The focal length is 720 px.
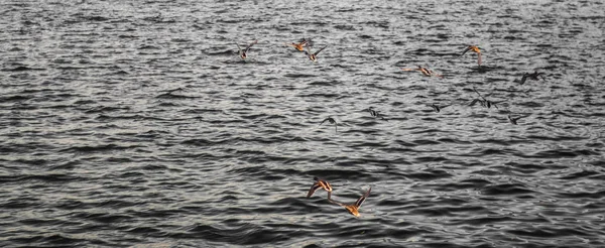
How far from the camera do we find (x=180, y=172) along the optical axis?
19812mm

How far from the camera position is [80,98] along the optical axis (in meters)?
28.5

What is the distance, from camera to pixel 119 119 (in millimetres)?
25578

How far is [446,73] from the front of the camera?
3375 cm

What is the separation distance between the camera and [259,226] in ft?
52.4

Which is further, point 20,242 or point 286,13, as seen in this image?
point 286,13

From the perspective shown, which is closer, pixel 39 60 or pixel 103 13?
pixel 39 60

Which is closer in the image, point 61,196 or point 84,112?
point 61,196

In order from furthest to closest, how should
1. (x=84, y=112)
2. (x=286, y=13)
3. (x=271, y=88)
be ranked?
(x=286, y=13) > (x=271, y=88) > (x=84, y=112)

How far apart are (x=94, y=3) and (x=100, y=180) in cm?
4755

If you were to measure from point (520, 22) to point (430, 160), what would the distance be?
1300 inches

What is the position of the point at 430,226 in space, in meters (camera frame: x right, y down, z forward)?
(2.81, 2.25, 15.95)

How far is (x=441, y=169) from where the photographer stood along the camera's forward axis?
2009 cm

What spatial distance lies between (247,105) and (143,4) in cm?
3895

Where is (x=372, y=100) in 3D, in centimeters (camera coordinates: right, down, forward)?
(281, -95, 2902)

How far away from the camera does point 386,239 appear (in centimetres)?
1527

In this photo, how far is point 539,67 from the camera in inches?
1367

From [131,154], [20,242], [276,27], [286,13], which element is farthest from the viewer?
[286,13]

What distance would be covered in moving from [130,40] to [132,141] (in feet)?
71.6

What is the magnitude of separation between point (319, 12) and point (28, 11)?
23.1m

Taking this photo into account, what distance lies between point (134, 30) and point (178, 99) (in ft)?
67.8

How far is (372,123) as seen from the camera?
83.7 feet

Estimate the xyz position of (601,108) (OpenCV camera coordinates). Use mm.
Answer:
(11026, -576, 26719)
